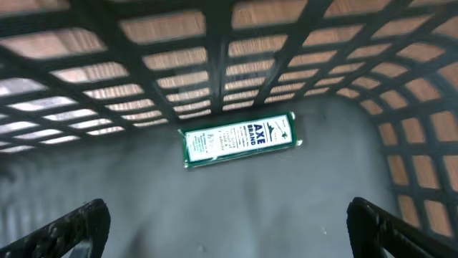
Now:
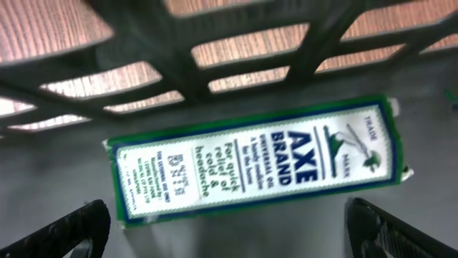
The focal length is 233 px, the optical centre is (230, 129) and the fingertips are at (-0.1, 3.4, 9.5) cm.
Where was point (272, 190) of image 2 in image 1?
[248, 147]
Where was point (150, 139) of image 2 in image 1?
[199, 128]
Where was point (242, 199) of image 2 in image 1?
[237, 151]
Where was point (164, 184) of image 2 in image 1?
[205, 146]
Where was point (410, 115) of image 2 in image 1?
[305, 121]
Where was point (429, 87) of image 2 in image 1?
[311, 110]
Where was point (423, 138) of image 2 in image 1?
[310, 131]
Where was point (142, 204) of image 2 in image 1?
[196, 155]
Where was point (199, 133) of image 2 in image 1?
[219, 125]
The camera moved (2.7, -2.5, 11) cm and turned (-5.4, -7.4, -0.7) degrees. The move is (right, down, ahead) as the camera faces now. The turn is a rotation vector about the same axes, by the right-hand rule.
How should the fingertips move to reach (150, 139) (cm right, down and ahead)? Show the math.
Match in image 1: (199, 128)
Lens distortion: small
With the camera's turn undone = (199, 128) rotated by (5.4, 7.4, 0.7) degrees = (229, 106)
Disparity in x = 229 − 150 = 79 px
Pixels from centre = 229 − 230 = -1 px
Depth = (focal length × move right − pixels from centre × move ahead) ÷ disparity = (233 × 2.7 − (-1) × 11) ÷ 79 = (629.1 − (-11)) ÷ 79 = 640.1 ÷ 79 = 8.1 cm
Right of the camera = (x − centre x) × depth ÷ focal length = (150 − 230) × 8.1 ÷ 233 = -2.8 cm
Down from the camera = (y − centre y) × depth ÷ focal length = (139 − 129) × 8.1 ÷ 233 = 0.3 cm
Offset = (right, down, depth) − fingertips = (-2.8, 0.3, 8.1) − (-0.1, 3.4, 9.5) = (-2.7, -3.1, -1.4) cm
Would closing now pinch that exact spot? no
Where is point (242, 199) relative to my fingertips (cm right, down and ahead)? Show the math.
Match in image 1: (237, 151)
Lens distortion: small
With the camera's turn undone = (237, 151) rotated by (5.4, 7.4, 0.7) degrees = (267, 129)
Disparity in y = 129 − 199 = -70 px
Pixels from centre = 129 − 129 = 0 px
Depth = (focal length × move down − pixels from centre × move ahead) ÷ disparity = (233 × (-2.5) − 0 × 11) ÷ (-70) = (-582.5 − 0) ÷ (-70) = -582.5 ÷ (-70) = 8.3 cm
Right of the camera = (x − centre x) × depth ÷ focal length = (242 − 230) × 8.3 ÷ 233 = 0.4 cm
Down from the camera = (y − centre y) × depth ÷ focal length = (199 − 129) × 8.3 ÷ 233 = 2.5 cm
Offset = (right, down, depth) − fingertips = (0.4, 2.5, 8.3) − (-0.1, 3.4, 9.5) = (0.5, -0.9, -1.2) cm
Would closing now pinch that exact spot? maybe
